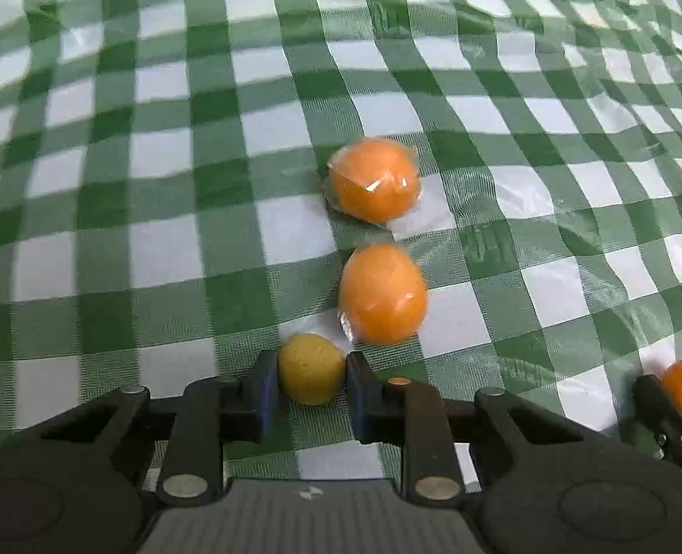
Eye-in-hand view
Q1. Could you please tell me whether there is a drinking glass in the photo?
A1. No, there is no drinking glass in view.

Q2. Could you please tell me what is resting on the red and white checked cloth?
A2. The checked cloth is actually green and white, and round orange and yellowish fruit-like objects are on it.

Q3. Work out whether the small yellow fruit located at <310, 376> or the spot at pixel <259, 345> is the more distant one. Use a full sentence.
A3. Of the small yellow fruit located at <310, 376> and the spot at pixel <259, 345>, the one sitting further away is the spot at pixel <259, 345>.

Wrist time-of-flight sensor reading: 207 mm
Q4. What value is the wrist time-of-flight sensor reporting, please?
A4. It reads 207 mm.

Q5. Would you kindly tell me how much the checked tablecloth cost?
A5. I'm sorry, but I can't tell the tablecloth's price from a photo.

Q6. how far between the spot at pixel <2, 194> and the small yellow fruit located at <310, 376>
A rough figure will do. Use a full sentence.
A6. The direct distance between the spot at pixel <2, 194> and the small yellow fruit located at <310, 376> works out to 19 cm.

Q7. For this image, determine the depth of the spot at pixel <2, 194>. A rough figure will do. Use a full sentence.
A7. The camera depth at the spot at pixel <2, 194> is 18 cm.

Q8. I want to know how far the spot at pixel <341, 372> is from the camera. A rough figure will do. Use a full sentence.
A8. The z-distance from the camera to the spot at pixel <341, 372> is 14 cm.

